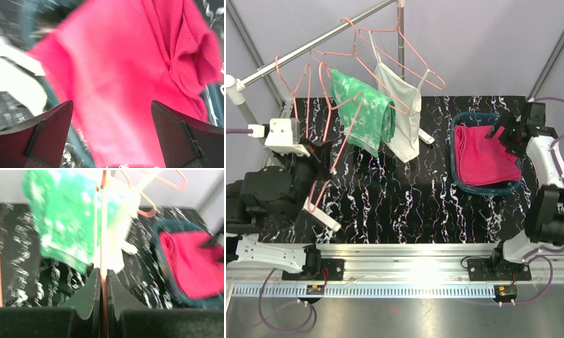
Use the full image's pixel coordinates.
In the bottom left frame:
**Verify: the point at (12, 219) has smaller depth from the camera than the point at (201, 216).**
yep

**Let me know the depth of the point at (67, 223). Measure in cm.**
46.5 cm

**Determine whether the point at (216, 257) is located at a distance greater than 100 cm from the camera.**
nope

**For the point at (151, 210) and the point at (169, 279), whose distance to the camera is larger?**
the point at (151, 210)

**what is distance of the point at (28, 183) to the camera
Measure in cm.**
46.8 cm

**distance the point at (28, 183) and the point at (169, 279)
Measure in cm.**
50.3 cm

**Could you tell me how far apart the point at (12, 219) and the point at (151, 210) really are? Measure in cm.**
62.4 cm

